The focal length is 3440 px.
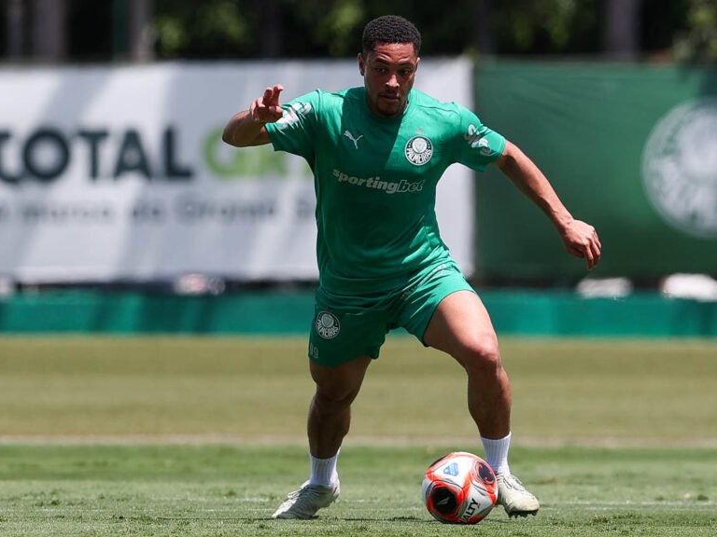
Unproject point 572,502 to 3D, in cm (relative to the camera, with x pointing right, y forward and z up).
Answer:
(120, 1925, -131)

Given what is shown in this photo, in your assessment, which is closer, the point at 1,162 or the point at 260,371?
the point at 260,371

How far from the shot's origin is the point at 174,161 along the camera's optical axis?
54095 millimetres

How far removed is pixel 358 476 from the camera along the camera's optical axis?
956 inches

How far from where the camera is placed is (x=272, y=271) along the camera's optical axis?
5380 centimetres

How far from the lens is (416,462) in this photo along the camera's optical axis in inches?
1036

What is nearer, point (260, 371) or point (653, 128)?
point (260, 371)

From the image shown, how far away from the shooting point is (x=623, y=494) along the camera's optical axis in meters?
20.5

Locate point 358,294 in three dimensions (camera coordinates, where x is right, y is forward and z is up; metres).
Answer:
(0.00, 16.45, -0.12)

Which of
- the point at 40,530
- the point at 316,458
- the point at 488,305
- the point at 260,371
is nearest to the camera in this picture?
the point at 40,530

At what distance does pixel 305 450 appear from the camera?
28138mm

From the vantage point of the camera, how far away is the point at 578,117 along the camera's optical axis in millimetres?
54199

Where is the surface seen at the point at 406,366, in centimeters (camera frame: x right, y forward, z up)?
(62, 4451, -127)

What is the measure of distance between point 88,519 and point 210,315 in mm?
38773

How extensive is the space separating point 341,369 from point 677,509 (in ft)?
7.97

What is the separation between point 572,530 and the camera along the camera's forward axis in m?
15.2

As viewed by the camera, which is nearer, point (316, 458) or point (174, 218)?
point (316, 458)

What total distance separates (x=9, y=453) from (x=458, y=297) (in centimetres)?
1135

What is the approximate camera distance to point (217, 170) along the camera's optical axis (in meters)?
53.9

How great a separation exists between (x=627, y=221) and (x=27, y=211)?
371 inches

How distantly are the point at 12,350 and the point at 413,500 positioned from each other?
29457 millimetres

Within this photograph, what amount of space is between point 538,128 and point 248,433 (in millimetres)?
23463

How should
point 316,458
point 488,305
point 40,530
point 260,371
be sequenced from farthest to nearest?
point 488,305 > point 260,371 > point 316,458 > point 40,530
